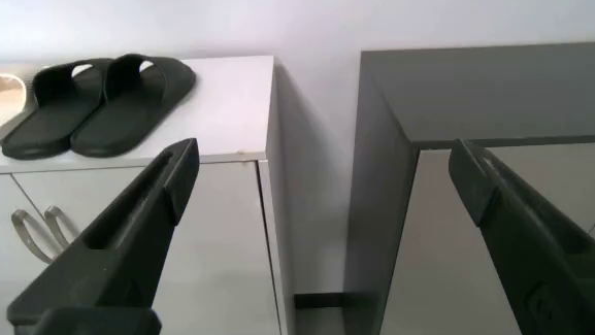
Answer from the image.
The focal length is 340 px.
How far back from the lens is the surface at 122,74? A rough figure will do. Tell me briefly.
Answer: Close to 456 mm.
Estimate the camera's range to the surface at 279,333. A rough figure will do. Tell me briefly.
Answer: 571 mm.
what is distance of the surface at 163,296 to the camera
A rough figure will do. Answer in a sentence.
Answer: It's roughly 500 mm from the lens.
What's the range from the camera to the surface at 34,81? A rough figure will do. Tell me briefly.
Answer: About 415 mm from the camera.
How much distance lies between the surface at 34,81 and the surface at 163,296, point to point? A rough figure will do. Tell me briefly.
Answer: Straight line: 331 mm.
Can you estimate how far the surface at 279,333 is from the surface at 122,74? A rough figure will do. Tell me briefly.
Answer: Roughly 470 mm in a straight line.
